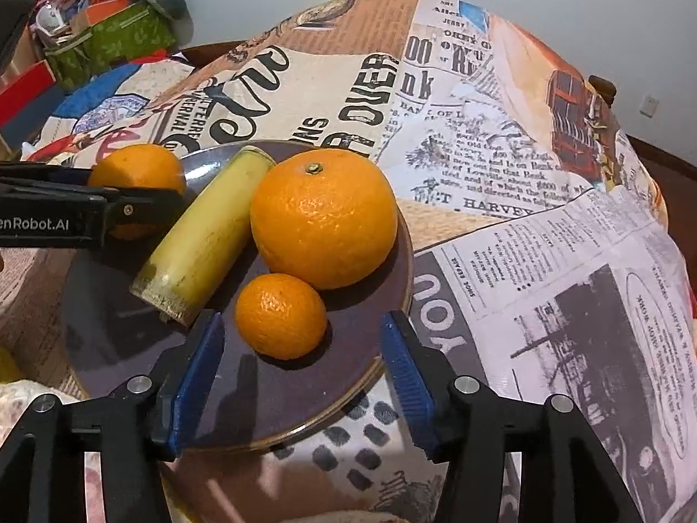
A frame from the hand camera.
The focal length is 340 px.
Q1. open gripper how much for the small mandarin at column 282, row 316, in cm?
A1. 4 cm

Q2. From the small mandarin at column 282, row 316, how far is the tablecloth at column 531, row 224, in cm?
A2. 16 cm

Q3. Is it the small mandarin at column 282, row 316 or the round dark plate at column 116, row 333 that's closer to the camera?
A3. The small mandarin

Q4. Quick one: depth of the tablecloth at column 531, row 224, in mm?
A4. 172 mm

